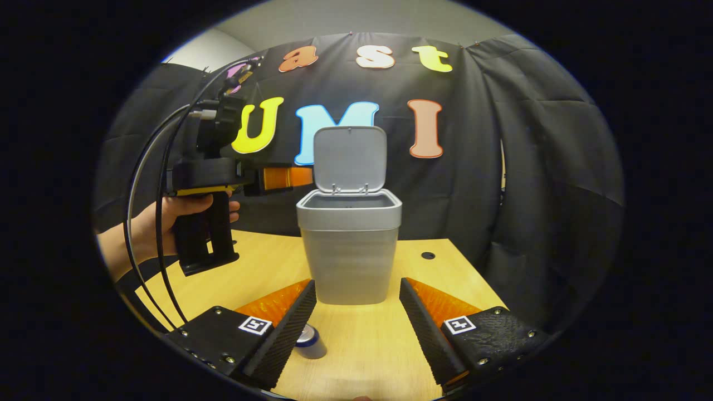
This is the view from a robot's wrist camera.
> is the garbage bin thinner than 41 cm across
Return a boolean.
true
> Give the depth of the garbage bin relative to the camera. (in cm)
29.8 cm
